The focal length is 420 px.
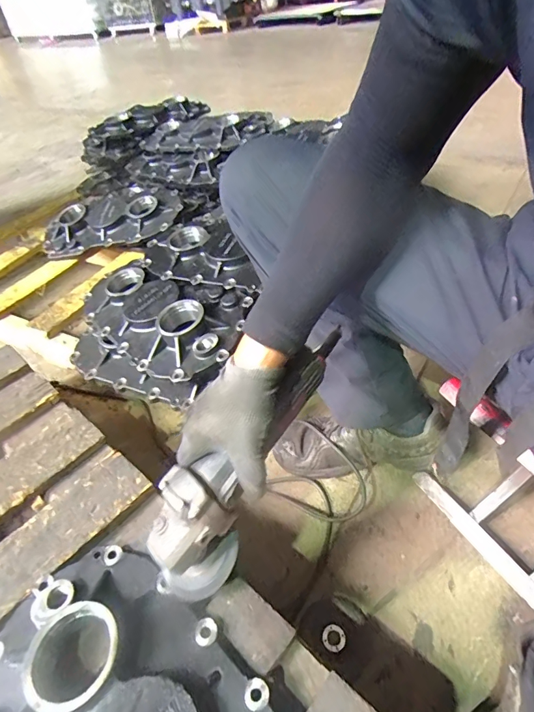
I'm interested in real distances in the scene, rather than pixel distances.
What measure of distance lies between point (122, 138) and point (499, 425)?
1.37 metres

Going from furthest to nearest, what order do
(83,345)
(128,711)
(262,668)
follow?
1. (83,345)
2. (262,668)
3. (128,711)

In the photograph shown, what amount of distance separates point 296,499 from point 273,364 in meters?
0.36

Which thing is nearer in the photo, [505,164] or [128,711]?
[128,711]

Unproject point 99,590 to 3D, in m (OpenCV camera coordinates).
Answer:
(-0.179, 0.251, 0.448)

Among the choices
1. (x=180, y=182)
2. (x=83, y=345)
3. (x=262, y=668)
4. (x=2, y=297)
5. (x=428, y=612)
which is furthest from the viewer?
(x=180, y=182)

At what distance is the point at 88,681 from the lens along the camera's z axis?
40.4 cm

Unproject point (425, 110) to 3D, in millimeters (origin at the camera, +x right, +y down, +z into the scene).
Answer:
(131, -204, 346)

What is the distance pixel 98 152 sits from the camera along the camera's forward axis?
1.42m

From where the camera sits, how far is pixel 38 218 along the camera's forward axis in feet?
4.53

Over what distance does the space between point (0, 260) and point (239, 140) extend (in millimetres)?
746

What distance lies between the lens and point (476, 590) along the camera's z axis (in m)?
0.56

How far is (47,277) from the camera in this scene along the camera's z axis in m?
1.08

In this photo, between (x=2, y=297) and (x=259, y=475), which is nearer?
(x=259, y=475)

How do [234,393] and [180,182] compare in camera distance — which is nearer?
[234,393]

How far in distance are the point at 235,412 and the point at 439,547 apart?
16.26 inches

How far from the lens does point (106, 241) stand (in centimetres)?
112.2

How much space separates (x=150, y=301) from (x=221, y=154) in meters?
0.66

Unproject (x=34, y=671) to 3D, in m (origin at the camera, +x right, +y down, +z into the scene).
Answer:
(-0.208, 0.282, 0.374)

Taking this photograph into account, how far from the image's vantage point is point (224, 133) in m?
1.23

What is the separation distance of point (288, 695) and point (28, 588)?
1.002 feet

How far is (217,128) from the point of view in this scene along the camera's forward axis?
1.24 meters

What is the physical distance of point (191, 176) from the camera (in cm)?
124.1
